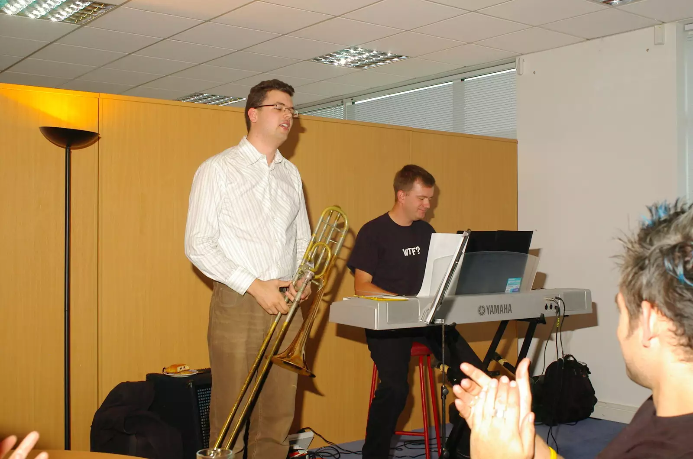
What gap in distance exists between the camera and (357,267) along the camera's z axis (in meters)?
3.33

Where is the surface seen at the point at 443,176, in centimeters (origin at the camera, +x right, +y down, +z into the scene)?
(65, -36, 446)

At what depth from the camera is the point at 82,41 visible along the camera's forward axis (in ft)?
17.3

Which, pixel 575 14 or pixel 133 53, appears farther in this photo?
pixel 133 53

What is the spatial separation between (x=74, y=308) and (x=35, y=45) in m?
3.19

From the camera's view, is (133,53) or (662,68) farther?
(133,53)

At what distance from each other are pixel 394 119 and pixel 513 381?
598 centimetres

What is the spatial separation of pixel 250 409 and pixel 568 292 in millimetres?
1474

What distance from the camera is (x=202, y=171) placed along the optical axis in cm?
269

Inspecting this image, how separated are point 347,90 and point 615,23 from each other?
3121mm

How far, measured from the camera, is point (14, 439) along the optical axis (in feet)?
2.82

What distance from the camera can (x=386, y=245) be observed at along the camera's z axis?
3367 millimetres

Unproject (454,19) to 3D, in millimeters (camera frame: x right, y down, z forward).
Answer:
(741, -1444, 4590)

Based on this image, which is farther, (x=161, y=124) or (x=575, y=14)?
(x=575, y=14)

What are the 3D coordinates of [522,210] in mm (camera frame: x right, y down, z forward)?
(1330, -146, 5039)

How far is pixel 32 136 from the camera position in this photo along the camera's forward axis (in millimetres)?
3053

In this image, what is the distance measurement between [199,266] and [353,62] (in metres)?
3.77

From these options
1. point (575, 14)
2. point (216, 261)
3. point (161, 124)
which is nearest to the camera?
point (216, 261)

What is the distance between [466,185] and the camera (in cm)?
460

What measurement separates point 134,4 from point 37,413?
2721 mm

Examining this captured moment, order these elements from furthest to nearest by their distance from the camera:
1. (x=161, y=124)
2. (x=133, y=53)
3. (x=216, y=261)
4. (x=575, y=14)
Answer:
(x=133, y=53) > (x=575, y=14) > (x=161, y=124) > (x=216, y=261)

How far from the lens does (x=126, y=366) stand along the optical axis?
10.6 feet

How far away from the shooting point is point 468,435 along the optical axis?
11.5 feet
